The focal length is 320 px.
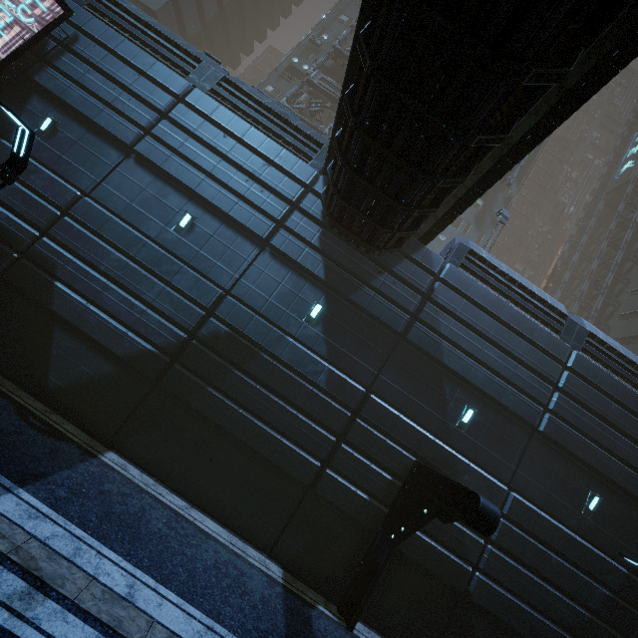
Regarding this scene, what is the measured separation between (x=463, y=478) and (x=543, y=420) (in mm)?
3871

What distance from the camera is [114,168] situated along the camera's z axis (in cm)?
1159

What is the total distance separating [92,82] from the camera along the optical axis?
38.8ft

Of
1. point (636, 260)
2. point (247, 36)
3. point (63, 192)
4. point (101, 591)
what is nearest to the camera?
point (101, 591)

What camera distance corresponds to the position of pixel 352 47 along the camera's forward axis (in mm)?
7906

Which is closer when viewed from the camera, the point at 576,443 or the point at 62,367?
the point at 62,367

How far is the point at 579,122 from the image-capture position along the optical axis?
215ft

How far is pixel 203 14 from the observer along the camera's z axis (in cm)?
3409

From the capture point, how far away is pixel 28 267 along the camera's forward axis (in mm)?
10273

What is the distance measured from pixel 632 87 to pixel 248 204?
10590 cm

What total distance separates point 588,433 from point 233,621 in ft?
42.7

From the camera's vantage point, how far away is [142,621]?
527cm

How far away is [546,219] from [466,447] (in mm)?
67539

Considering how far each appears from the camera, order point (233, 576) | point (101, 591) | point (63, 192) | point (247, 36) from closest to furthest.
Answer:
point (101, 591) → point (233, 576) → point (63, 192) → point (247, 36)

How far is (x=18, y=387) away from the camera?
9.65 m

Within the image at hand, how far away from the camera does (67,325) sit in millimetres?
10297

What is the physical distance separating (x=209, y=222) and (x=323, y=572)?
40.1ft

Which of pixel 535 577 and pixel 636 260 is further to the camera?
pixel 636 260

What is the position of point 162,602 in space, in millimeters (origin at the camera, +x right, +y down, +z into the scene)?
(-2883, 5241, 5895)

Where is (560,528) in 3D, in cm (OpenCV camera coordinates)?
(833, 723, 1099)

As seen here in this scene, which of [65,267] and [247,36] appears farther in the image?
[247,36]

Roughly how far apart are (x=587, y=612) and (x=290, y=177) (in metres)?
18.4

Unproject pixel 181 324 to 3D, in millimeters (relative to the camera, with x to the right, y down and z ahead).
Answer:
(-4549, 182, 10586)
